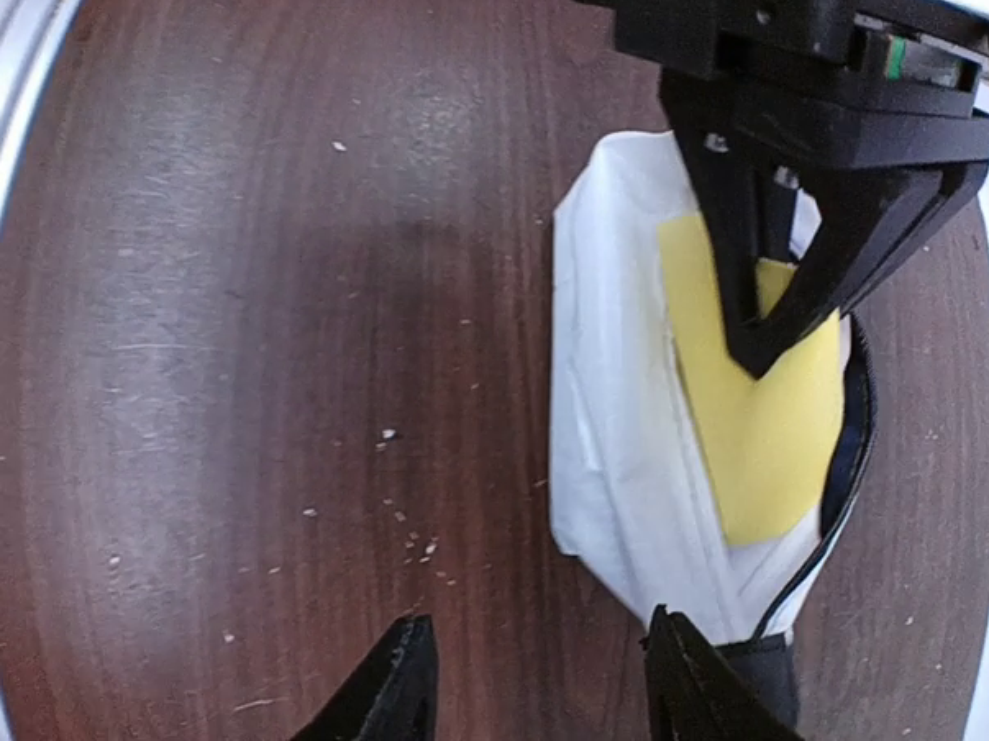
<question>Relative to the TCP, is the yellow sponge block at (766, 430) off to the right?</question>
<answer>Yes</answer>
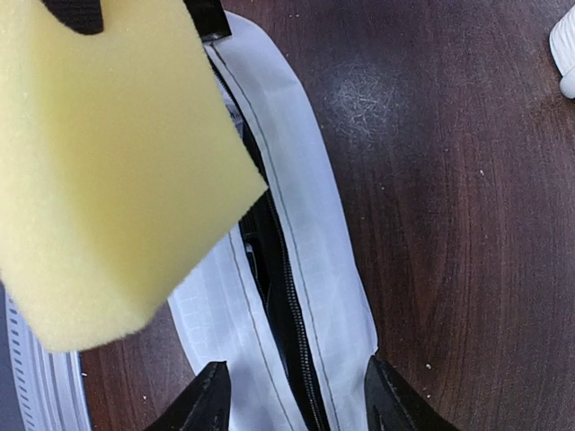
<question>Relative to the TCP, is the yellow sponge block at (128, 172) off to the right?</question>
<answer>No</answer>
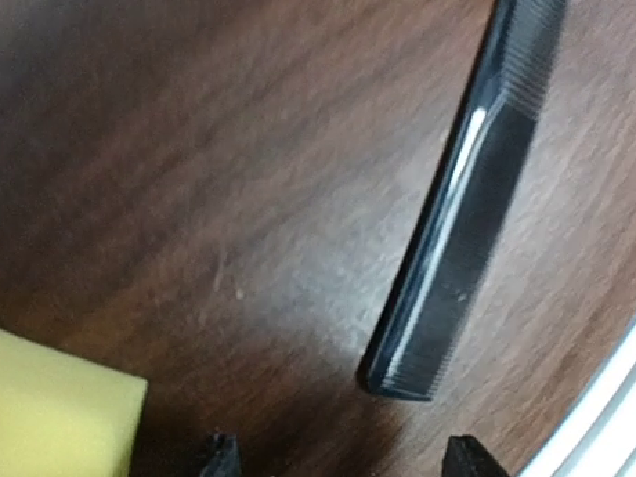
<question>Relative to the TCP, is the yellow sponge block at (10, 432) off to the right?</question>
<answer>No</answer>
